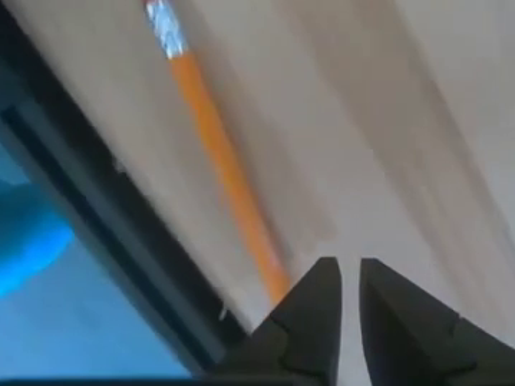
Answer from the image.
In this image, the depth of the orange pencil at (208, 144) is roughly 141 millimetres.
The alignment correction needed for the orange pencil at (208, 144) in the gripper frame is 42 millimetres to the left and 23 millimetres up.
